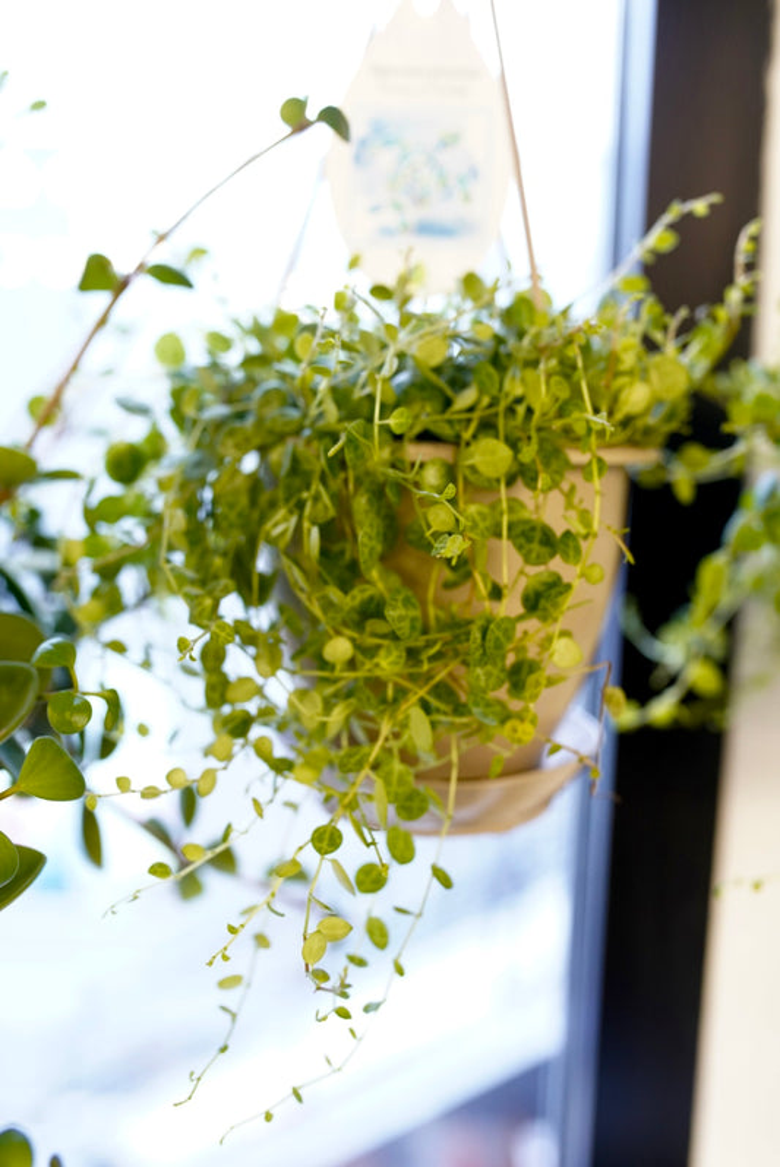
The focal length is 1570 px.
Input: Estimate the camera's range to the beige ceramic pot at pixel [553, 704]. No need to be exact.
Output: 51 centimetres
